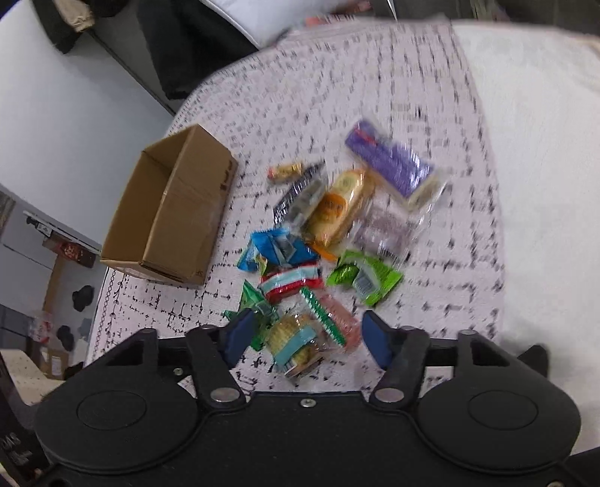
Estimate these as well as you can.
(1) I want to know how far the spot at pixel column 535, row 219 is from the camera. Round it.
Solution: 20 cm.
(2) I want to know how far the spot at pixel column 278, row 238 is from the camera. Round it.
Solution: 24 cm.
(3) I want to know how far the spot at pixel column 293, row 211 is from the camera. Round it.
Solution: 24 cm.
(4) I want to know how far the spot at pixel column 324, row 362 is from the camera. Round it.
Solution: 24 cm.
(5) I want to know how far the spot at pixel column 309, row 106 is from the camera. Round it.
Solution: 39 cm.
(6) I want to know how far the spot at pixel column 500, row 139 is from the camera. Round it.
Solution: 24 cm.
